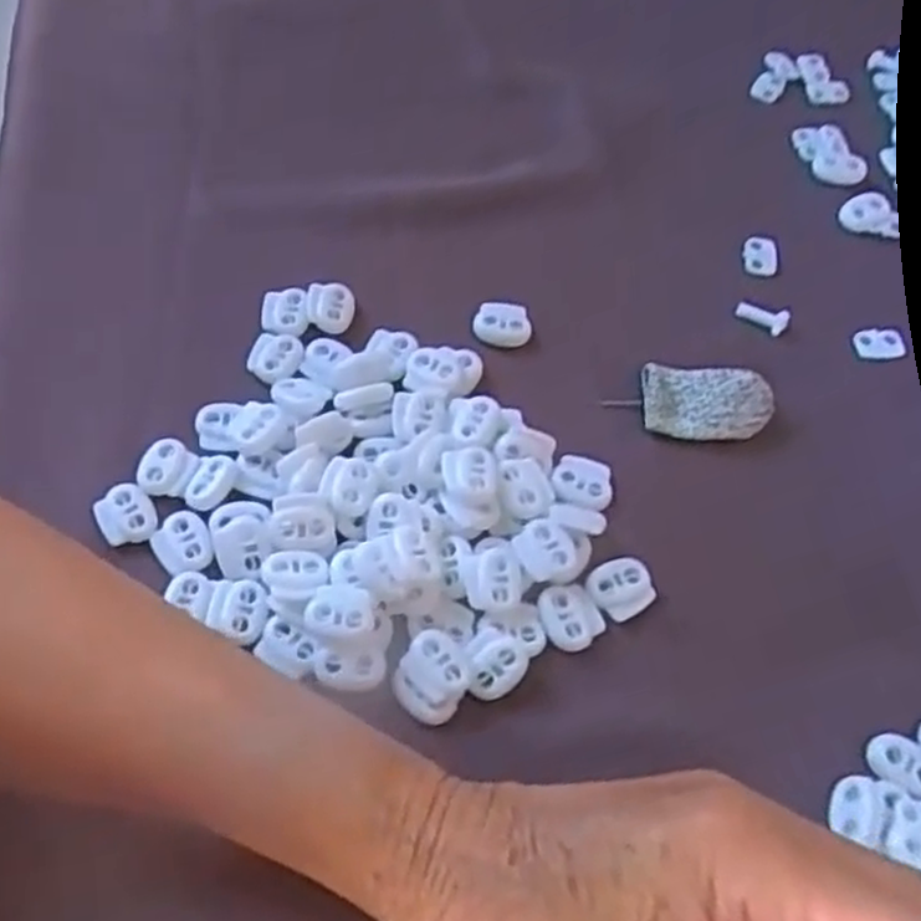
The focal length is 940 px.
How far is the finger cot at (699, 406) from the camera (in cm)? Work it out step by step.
Edge pixels: (642, 399), (774, 408)
True size ≈ 5.0 cm
Apparent size = √((774 - 642)² + (408 - 399)²) = 132 px
Distance = focal length × true size / apparent size = 940 × 5.0 / 132 = 35.6 cm
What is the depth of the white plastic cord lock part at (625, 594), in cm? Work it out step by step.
Edge pixels: (594, 603), (649, 572)
True size ≈ 2.1 cm
Apparent size = √((649 - 594)² + (603 - 572)²) = 63 px
Distance = focal length × true size / apparent size = 940 × 2.1 / 63 = 31.3 cm
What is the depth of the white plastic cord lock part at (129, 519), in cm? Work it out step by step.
Edge pixels: (93, 514), (157, 515)
True size ≈ 2.3 cm
Apparent size = √((157 - 93)² + (515 - 514)²) = 64 px
Distance = focal length × true size / apparent size = 940 × 2.3 / 64 = 33.8 cm
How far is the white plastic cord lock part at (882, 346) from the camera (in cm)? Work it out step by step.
Edge pixels: (852, 344), (904, 344)
True size ≈ 2.1 cm
Apparent size = 904 - 852 = 52 px
Distance = focal length × true size / apparent size = 940 × 2.1 / 52 = 38.0 cm
